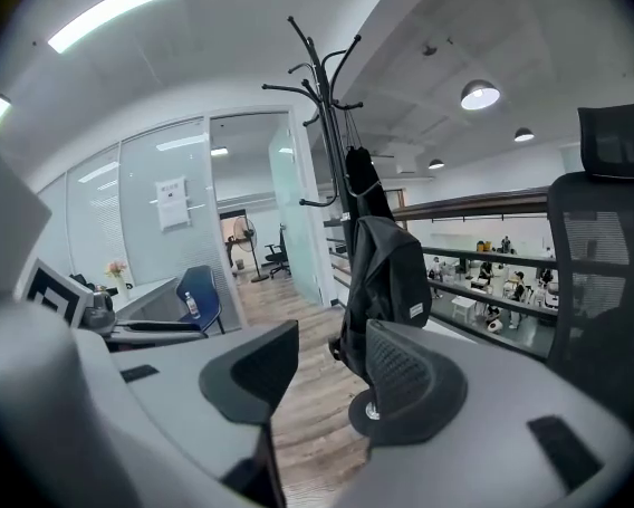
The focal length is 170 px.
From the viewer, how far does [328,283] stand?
190.1 cm

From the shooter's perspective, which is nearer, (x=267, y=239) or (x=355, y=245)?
(x=355, y=245)

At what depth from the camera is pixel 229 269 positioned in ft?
5.259

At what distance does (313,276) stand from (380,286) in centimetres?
162.7

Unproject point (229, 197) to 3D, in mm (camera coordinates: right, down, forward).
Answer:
(-2071, -1297, 3620)

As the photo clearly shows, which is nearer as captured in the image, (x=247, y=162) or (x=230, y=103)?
(x=230, y=103)

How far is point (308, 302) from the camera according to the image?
219.9 cm

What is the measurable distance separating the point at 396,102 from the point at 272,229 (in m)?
3.893

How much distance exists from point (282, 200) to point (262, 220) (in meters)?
1.858

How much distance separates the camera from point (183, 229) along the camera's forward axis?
1.413 m

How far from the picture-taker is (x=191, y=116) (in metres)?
1.222

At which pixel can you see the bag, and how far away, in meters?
(383, 272), 0.345 meters

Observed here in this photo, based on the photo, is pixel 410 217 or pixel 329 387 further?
pixel 329 387

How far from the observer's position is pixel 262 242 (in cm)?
395.0

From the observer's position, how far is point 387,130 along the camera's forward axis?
3.432 m

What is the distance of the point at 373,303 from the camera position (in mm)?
357

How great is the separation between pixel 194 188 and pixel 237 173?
256.3cm

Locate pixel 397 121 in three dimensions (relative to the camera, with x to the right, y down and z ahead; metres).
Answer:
(1.898, -3.155, 3.062)
